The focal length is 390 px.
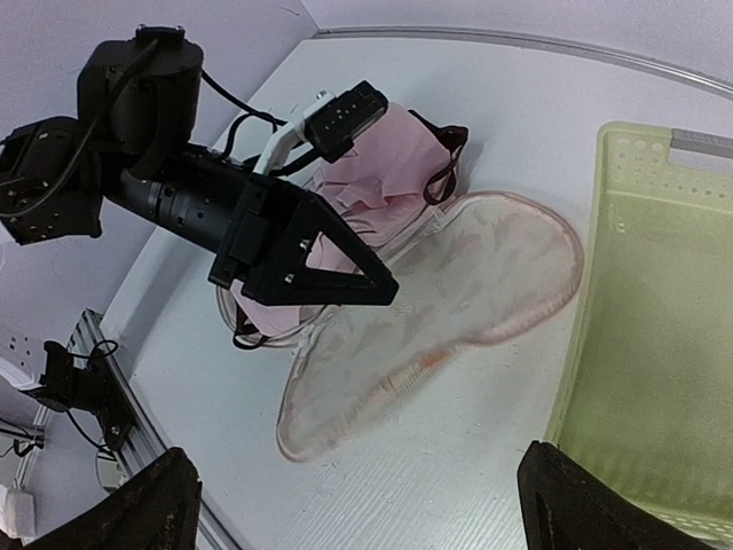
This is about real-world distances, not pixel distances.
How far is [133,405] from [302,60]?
0.665 metres

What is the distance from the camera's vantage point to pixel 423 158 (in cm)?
36.2

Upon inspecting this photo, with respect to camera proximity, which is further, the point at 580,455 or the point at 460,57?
the point at 460,57

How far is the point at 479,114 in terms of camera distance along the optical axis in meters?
0.425

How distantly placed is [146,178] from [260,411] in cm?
27.6

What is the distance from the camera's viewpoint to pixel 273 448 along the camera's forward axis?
371 millimetres

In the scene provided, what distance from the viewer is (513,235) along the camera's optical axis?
34.8cm

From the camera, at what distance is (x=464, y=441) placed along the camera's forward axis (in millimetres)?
296

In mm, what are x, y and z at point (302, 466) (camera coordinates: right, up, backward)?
(-54, -184, -349)

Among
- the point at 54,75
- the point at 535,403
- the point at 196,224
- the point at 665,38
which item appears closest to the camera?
the point at 196,224

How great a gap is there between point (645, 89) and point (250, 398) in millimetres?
571

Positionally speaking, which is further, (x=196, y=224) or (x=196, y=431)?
(x=196, y=431)

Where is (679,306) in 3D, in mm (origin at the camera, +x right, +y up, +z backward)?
(265, -25, -251)

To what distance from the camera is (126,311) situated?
59.9 centimetres

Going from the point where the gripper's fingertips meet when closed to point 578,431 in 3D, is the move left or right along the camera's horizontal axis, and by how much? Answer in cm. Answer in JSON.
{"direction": "right", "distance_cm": 17.0}

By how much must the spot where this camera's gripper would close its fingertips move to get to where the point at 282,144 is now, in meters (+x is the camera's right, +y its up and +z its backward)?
(-0.045, 0.128, -0.126)

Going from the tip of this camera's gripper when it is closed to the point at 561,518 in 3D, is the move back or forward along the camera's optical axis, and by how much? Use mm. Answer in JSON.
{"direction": "back", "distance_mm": 19}

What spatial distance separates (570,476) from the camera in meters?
0.073

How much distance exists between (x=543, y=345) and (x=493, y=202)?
150 mm

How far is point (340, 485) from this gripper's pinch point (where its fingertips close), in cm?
27.0

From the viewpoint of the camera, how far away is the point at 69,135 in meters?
0.202

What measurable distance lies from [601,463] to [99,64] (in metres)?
0.415

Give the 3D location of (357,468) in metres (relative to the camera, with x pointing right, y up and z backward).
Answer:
(-0.001, -0.172, -0.325)

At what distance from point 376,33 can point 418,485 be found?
678 mm

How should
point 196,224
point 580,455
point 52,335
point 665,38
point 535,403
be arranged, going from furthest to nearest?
point 52,335 > point 665,38 > point 535,403 > point 580,455 > point 196,224

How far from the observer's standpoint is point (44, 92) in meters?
0.425

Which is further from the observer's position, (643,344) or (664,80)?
(664,80)
